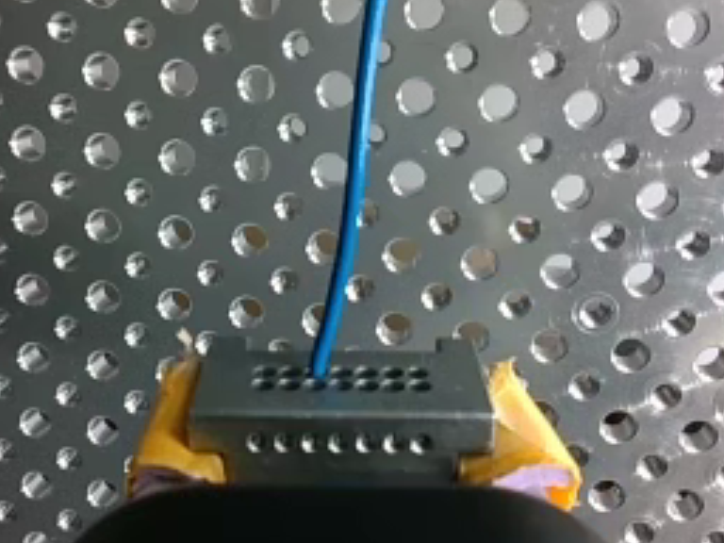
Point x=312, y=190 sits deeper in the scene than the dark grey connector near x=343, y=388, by 0.097 m.
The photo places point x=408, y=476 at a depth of 0.117 m.
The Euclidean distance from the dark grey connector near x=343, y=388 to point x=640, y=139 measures 0.121 m.
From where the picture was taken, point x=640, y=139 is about 0.207 m away.
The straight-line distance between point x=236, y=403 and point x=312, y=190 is 0.109 m.
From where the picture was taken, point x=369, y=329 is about 0.226 m away.
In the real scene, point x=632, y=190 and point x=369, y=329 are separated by 0.074 m, point to point.
